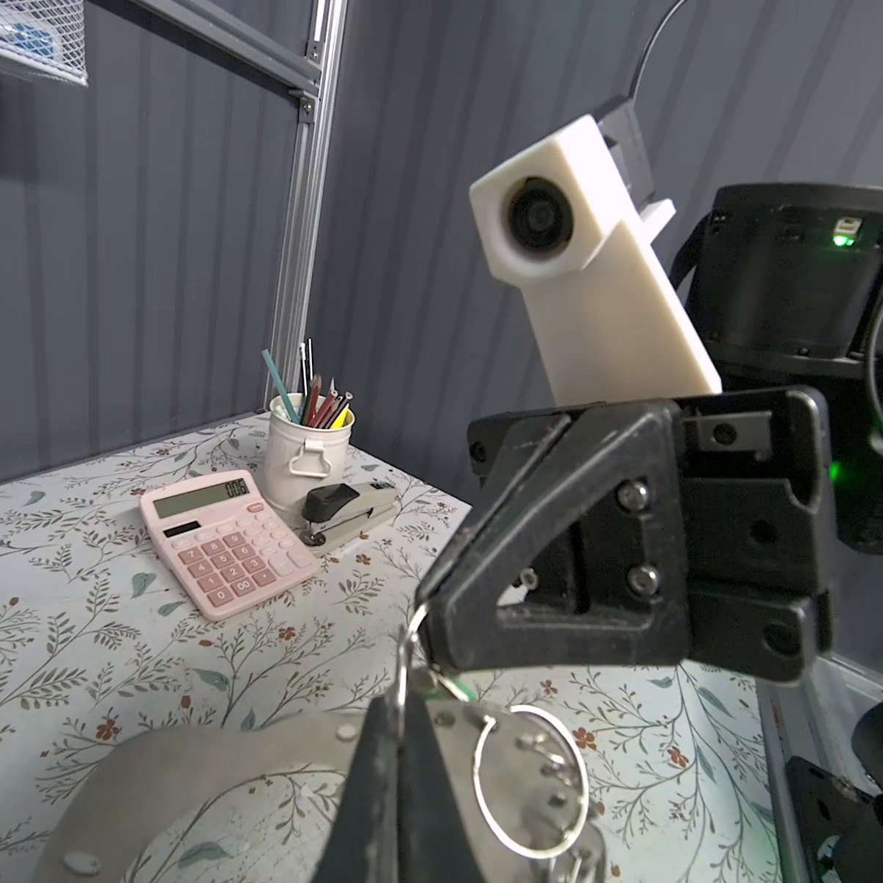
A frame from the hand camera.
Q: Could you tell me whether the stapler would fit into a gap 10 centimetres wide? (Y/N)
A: Y
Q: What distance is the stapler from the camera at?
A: ~52.2 centimetres
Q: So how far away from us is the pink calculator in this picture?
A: ~45.8 centimetres
